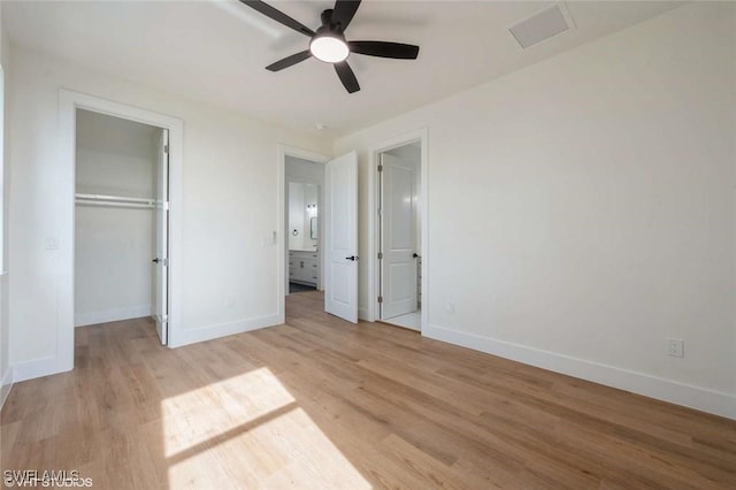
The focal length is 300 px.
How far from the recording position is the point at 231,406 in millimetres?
2107

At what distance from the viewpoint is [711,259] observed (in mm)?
2018

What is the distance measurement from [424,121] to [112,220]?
456 cm

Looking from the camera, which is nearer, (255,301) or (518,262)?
(518,262)

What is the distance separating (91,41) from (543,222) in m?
4.05

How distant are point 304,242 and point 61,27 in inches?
249

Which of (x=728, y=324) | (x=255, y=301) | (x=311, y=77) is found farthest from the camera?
(x=255, y=301)

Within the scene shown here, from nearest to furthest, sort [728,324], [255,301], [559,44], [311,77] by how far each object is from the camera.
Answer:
1. [728,324]
2. [559,44]
3. [311,77]
4. [255,301]

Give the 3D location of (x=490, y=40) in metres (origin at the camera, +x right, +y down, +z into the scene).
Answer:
(0.97, -1.62, 2.40)

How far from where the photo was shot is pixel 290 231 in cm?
827

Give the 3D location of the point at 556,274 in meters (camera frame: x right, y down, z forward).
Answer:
(1.65, 0.26, 2.66)

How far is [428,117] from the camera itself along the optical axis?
11.7 feet

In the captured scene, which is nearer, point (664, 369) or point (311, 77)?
point (664, 369)

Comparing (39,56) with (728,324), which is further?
(39,56)

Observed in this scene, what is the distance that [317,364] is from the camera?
9.23 ft

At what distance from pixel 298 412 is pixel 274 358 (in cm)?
103

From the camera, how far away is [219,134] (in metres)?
3.61

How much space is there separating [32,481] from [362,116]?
400cm

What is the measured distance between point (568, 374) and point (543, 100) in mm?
2394

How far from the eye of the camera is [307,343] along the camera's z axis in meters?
3.38

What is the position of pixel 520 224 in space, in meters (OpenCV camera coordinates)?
(1.44, -0.19, 2.87)

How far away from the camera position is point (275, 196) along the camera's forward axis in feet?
13.5

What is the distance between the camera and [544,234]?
2719 millimetres
